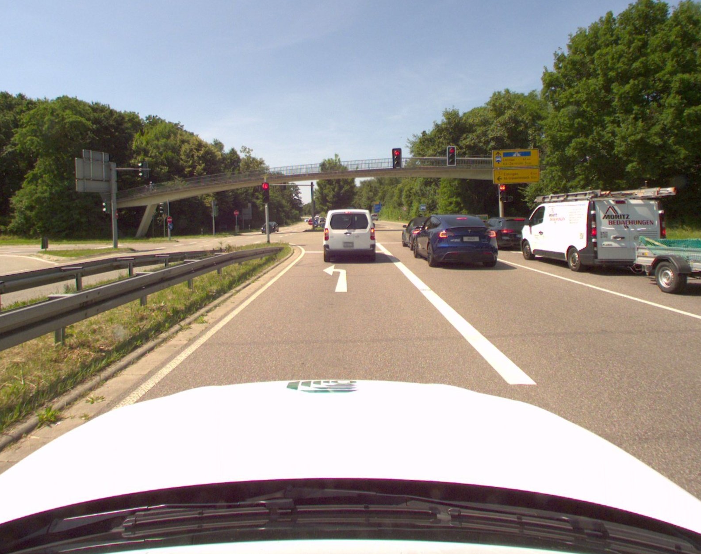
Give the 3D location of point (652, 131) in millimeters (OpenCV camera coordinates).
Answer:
(16066, -7761, 23615)

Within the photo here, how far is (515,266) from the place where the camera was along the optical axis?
43.3ft

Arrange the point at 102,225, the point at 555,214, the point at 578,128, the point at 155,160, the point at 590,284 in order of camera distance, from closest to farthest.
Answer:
the point at 590,284
the point at 555,214
the point at 578,128
the point at 102,225
the point at 155,160

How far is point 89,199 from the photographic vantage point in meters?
50.6

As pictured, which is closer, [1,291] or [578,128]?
[1,291]

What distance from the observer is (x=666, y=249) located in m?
9.14

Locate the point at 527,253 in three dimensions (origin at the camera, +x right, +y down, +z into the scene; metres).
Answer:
(5.95, -0.86, 15.20)

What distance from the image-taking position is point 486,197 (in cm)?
4832

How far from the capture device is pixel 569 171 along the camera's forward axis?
3177 centimetres

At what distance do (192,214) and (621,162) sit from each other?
2053 inches

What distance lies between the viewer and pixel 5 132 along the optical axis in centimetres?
5337

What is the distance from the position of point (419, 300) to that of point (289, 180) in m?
41.2

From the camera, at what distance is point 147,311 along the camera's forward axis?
6.46 meters

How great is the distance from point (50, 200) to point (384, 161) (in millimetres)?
41954

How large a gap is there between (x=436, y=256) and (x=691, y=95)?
68.8ft

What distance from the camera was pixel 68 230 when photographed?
51.4 meters

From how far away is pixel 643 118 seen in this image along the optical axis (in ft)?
77.0

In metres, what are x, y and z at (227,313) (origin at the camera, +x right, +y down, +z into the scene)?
(-2.01, 0.57, 6.89)

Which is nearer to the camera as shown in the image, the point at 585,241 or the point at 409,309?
the point at 409,309

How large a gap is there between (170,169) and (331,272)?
60.1 metres

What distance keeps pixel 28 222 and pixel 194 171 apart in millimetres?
22941

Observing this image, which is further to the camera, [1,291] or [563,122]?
[563,122]

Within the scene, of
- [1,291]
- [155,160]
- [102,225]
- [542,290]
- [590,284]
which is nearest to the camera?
[1,291]
